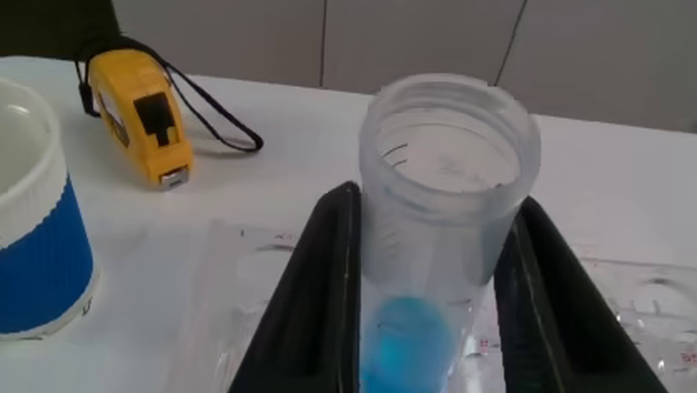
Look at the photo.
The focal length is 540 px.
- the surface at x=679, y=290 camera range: 201 millimetres
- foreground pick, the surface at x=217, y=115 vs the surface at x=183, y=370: the surface at x=183, y=370
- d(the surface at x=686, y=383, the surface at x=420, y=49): 1060 millimetres
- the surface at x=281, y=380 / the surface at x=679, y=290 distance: 187 millimetres
